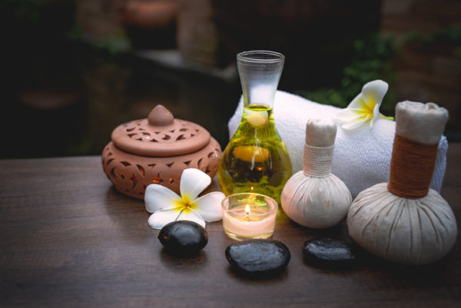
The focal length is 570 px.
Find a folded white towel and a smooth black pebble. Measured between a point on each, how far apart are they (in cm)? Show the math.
Folded white towel: at (349, 146), depth ≈ 63.2 cm
Smooth black pebble: at (258, 256), depth ≈ 53.7 cm
Gap in the image plane ≈ 15.1 cm
Depth gap = 63.2 − 53.7 = 9.5 cm
Distance = √(gap in the image plane² + depth gap²) = √(15.1² + 9.5²) = 17.8 cm
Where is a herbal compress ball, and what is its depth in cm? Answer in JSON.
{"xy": [407, 195], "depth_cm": 53.6}
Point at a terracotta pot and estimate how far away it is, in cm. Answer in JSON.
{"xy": [157, 152], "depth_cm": 62.9}
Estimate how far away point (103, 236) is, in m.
0.593
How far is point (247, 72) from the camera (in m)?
0.600
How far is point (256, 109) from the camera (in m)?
0.621
